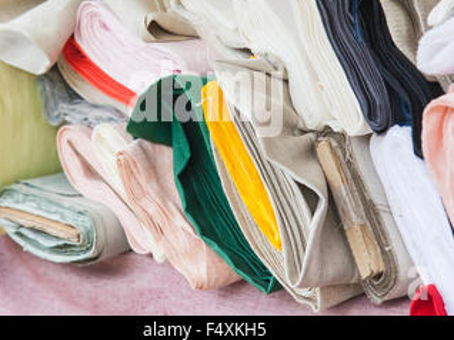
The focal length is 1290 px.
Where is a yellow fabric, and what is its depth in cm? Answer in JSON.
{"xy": [239, 162], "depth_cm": 130.8}
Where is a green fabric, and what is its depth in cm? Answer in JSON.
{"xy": [196, 170], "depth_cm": 137.9}
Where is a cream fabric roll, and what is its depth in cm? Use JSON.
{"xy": [287, 187], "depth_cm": 126.5}
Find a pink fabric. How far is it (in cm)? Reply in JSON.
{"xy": [169, 215], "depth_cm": 139.4}
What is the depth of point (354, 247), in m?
1.249
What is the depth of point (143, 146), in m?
1.396
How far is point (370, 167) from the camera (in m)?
1.252
